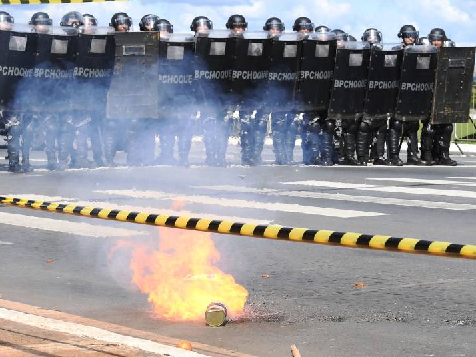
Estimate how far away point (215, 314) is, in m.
6.05
